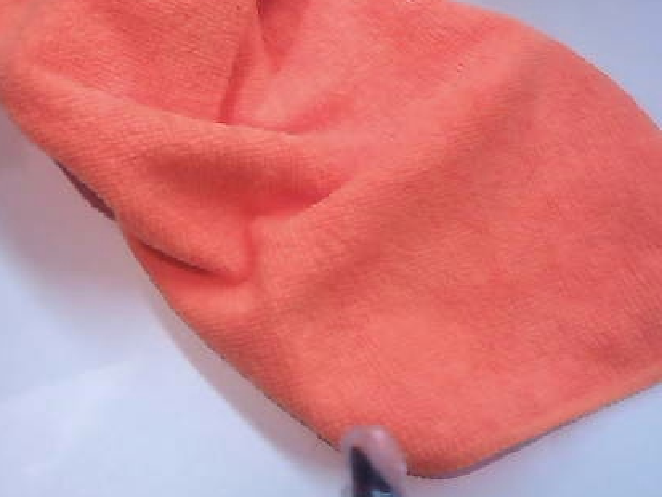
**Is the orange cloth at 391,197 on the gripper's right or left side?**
Right

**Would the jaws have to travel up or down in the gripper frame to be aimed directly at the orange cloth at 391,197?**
Down

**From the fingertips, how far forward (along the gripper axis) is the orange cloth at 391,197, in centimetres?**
11.8 centimeters

